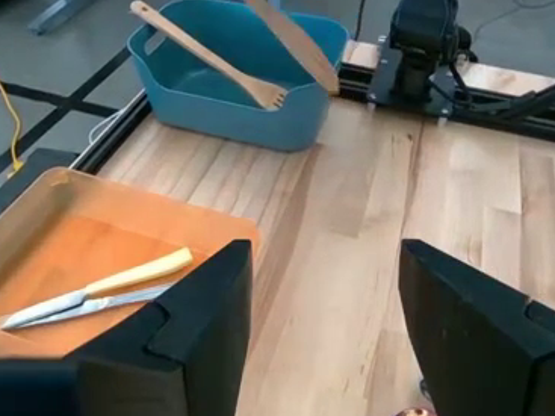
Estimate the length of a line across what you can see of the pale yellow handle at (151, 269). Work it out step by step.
Real size ≈ 11.0 cm
Edge pixels: (86, 295), (190, 255)
Apparent size = sqrt((190 - 86)^2 + (295 - 255)^2) = 111 px
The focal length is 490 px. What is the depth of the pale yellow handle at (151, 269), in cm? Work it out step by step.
Depth = focal length * real size / apparent size = 490 * 11.0 / 111 = 48.6 cm
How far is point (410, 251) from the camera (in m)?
0.100
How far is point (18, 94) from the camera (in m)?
2.180
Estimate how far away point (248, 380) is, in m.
0.443
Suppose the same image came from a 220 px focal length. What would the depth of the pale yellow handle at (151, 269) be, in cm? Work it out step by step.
Depth = focal length * real size / apparent size = 220 * 11.0 / 111 = 21.8 cm
